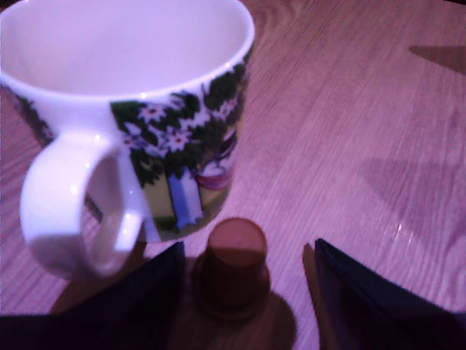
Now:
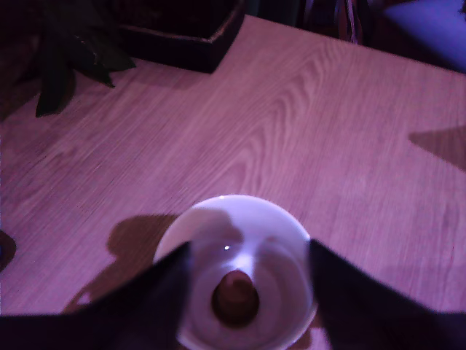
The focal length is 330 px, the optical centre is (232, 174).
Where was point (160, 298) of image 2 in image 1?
on the gripper
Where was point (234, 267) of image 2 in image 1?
moved
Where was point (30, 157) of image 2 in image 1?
out of view
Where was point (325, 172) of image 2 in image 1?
[304, 71]
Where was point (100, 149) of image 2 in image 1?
hidden
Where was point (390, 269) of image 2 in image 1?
[376, 162]
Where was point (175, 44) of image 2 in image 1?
out of view
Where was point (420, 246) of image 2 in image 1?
[418, 142]
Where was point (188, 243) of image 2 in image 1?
on the gripper
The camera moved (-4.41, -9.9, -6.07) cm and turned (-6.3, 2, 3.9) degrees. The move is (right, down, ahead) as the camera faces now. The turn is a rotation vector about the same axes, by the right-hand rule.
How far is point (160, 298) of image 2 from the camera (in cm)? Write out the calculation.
In image 1: it moves with the camera, so can't triangulate
Depth by eye ≈ 9.7 cm
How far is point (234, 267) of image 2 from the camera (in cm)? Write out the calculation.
In image 1: it moved, so can't triangulate
Depth by eye ≈ 22.1 cm
